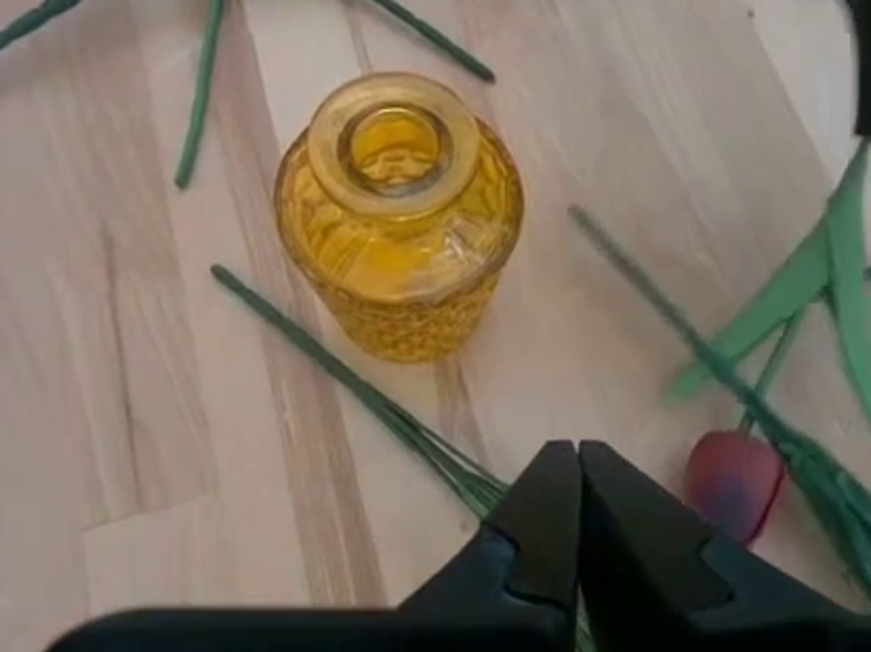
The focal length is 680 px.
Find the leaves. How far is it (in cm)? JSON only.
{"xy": [829, 282], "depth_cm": 25.9}
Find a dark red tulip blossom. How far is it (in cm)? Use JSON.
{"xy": [741, 482], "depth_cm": 23.5}
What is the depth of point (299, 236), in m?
0.19
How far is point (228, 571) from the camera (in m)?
0.23
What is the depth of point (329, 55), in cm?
30.1
